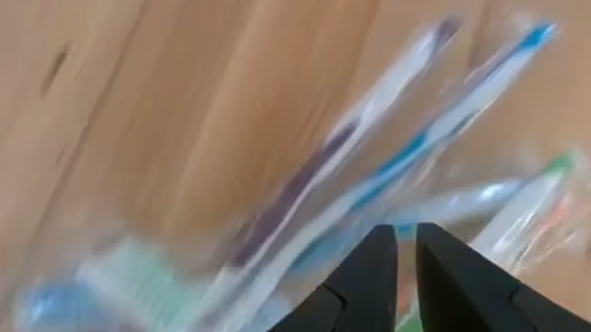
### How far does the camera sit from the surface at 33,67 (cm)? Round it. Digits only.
17

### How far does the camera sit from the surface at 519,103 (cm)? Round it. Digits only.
19

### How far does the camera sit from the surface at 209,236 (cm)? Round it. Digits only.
17

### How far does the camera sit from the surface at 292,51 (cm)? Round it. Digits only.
18

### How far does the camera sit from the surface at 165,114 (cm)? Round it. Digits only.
17

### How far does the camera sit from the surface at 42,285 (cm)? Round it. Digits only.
16

